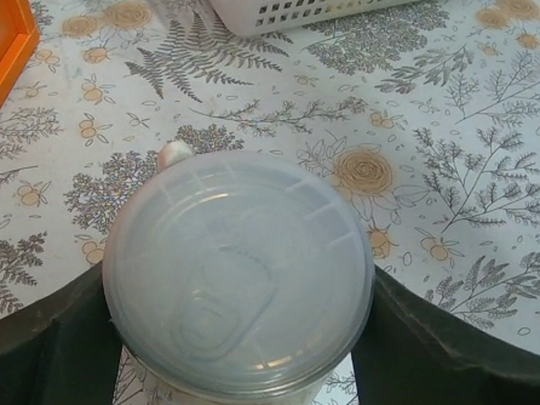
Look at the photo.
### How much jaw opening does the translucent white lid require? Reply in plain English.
Something like 0.063 m.

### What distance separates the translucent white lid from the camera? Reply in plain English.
Looks like 0.111 m.

